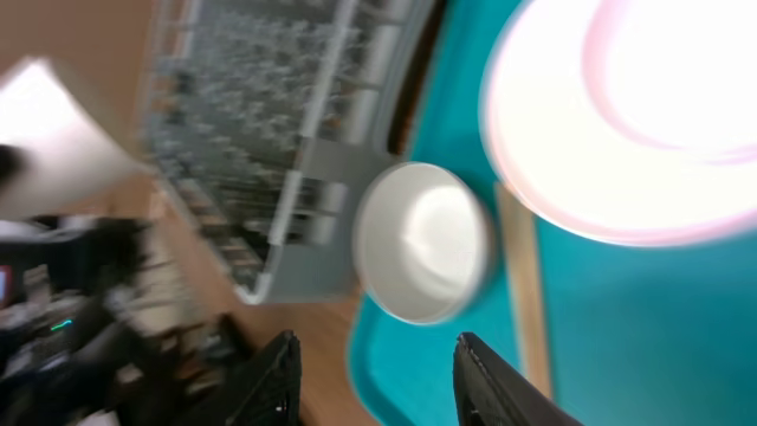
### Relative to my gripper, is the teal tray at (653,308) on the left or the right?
right

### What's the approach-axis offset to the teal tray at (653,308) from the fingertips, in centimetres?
10.9 centimetres

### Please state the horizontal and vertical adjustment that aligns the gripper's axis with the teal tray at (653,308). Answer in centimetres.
16.3 centimetres right, 7.4 centimetres down

